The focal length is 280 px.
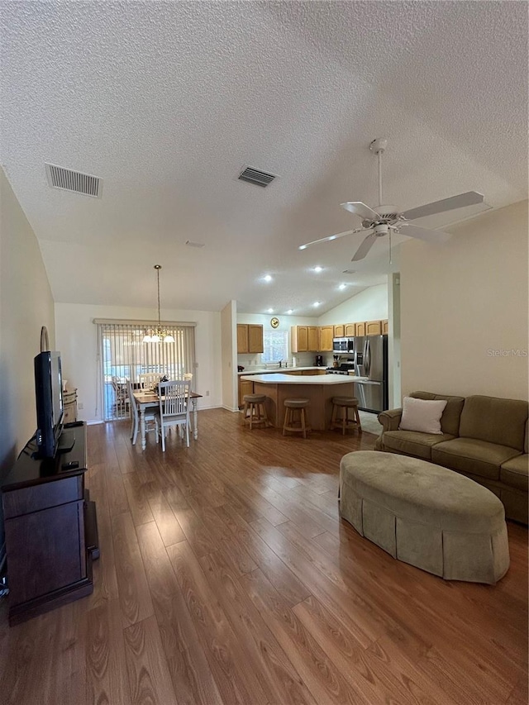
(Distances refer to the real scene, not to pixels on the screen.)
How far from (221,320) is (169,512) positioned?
5.31 m

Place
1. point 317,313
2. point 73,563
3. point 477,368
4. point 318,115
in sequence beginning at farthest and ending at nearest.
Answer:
1. point 317,313
2. point 477,368
3. point 318,115
4. point 73,563

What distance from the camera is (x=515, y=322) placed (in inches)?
124

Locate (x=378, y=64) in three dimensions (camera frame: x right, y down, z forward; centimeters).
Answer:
(67, -169, 167)

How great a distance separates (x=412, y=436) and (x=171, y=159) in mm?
3632

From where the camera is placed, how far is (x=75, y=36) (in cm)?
146

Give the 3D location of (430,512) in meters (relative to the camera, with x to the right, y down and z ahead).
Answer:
(1.05, 1.01, 1.80)

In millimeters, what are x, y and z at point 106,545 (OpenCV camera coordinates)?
(-1196, 1461, 2152)

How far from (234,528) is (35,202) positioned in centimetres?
363

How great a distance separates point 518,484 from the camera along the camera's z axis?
7.63 feet

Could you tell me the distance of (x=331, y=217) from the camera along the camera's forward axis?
3.49m

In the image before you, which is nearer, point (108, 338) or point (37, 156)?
point (37, 156)

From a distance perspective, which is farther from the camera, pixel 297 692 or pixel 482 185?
pixel 482 185

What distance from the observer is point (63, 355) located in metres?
5.71

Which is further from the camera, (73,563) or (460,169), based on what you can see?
(460,169)

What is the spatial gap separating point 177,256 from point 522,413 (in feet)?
15.7

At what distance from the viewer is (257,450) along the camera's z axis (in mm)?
4168

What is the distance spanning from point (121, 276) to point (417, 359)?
5083 mm

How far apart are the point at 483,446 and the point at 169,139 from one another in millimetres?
3865

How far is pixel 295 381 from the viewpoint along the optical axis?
4.95m

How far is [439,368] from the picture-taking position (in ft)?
12.7

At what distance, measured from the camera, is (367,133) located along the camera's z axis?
218 centimetres

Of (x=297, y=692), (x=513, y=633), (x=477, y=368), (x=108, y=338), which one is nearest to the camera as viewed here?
(x=297, y=692)
